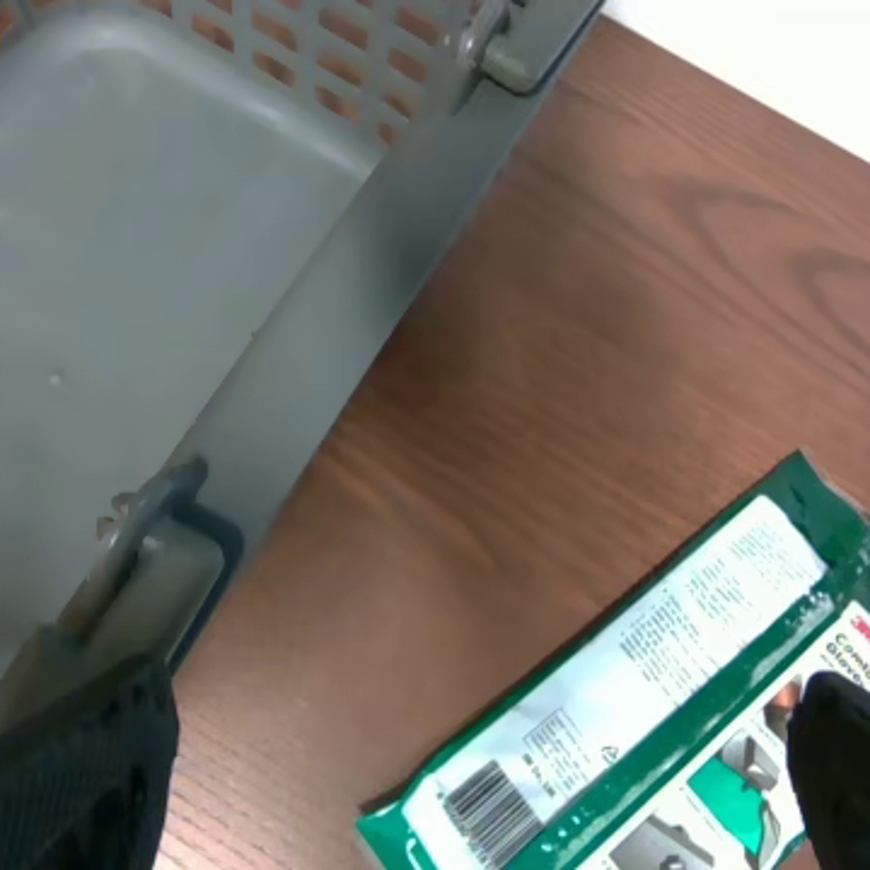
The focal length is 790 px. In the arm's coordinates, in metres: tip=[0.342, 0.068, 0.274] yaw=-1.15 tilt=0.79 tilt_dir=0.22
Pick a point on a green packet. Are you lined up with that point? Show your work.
Green packet: pixel (619, 769)
Where the gripper would land if it went straight down: (346, 696)
Gap right in the image ≈ 0.124 m
Gap up in the image ≈ -0.031 m
Image right, in the arm's axes = (cos(yaw), sin(yaw)) = (cos(-1.15), sin(-1.15)) = (0.408, -0.913)
Image up, in the arm's axes = (-sin(yaw), cos(yaw)) = (0.913, 0.408)
Move = gap right * image right + gap up * image up = 0.124 * (0.408, -0.913) + (-0.031) * (0.913, 0.408) = (0.022, -0.126) m
Goal = tip + move = (0.342, 0.068) + (0.022, -0.126) = (0.364, -0.058) m
Distance to move = sqrt(0.022^2 + (-0.126)^2) = 0.128 m
Lined up (within 0.02 m)? 0.128 >= 0.02, so no
